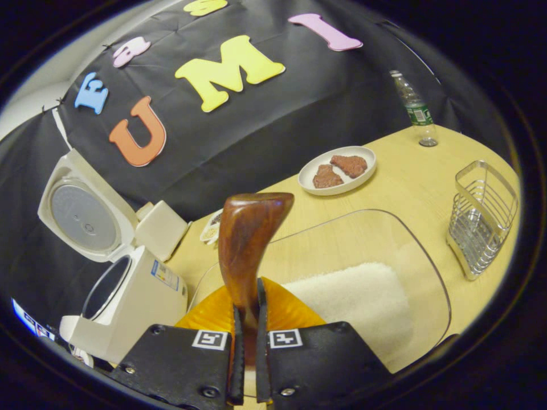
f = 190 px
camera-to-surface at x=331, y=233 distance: 31cm
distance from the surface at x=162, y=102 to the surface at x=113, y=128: 27cm
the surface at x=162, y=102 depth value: 51cm
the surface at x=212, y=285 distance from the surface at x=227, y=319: 29cm
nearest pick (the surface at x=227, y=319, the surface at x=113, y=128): The surface at x=227, y=319
